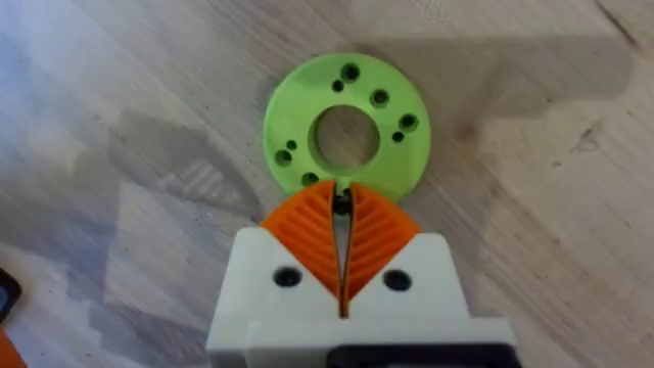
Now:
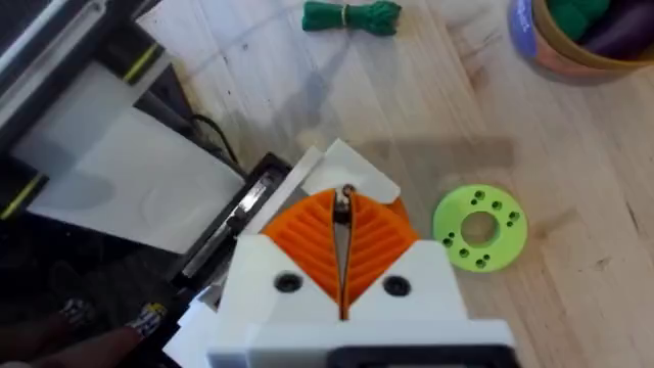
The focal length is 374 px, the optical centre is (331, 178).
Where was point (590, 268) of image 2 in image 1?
[574, 152]
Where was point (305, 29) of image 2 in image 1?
out of view
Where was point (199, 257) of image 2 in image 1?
out of view
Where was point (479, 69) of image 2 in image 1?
out of view
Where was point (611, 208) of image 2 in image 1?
[569, 28]
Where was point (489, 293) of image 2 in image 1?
hidden
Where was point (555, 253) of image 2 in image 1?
[503, 151]
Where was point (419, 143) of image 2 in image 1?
[202, 67]
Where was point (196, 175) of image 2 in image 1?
out of view
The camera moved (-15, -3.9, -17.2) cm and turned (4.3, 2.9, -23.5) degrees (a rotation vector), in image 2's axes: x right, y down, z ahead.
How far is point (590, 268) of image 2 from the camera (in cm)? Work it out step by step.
In image 1: (574, 152)
Lens distortion: small
With the camera's turn undone = (574, 152) rotated by (-4.3, -2.9, 23.5) degrees = (535, 273)
Shift in x = 535 − 590 = -55 px
Pixels from centre = 535 − 331 = 204 px
Depth = (focal length × move right − pixels from centre × move ahead) / shift = (374 × (-15) − 204 × (-17.2)) / (-55) = (-5610 − (-3508.8)) / (-55) = -2101.2 / (-55) = 38.2 cm
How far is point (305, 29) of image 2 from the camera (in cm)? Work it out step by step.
In image 1: out of view, so can't triangulate
Depth ≈ 39.5 cm
